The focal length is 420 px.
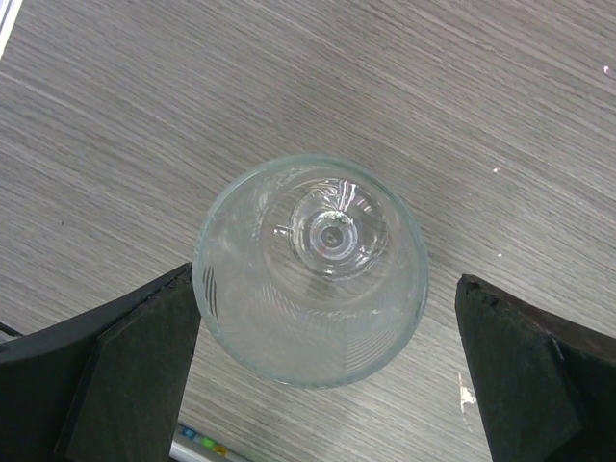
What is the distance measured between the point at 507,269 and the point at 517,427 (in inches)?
5.35

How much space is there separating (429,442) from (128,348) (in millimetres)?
200

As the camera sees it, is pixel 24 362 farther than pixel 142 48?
No

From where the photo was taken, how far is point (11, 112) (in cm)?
24.7

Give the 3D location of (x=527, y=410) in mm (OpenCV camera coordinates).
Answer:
(50, 41, 91)

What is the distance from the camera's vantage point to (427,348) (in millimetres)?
228

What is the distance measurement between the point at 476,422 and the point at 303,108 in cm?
20.1

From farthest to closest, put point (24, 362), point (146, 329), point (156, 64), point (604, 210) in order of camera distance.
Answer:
1. point (156, 64)
2. point (604, 210)
3. point (146, 329)
4. point (24, 362)

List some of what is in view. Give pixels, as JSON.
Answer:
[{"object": "upright wine glass", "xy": [311, 270]}]

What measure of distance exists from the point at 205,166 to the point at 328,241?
80 millimetres

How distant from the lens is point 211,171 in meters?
0.234

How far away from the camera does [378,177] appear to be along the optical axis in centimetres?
22.0

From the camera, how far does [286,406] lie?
0.245 m

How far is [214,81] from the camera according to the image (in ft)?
0.748

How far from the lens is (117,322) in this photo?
9.7 centimetres

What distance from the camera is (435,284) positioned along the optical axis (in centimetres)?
22.3

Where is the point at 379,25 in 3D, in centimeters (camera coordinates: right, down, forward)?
(3.7, -10.6, 21.2)

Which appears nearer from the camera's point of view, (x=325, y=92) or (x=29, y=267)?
(x=325, y=92)
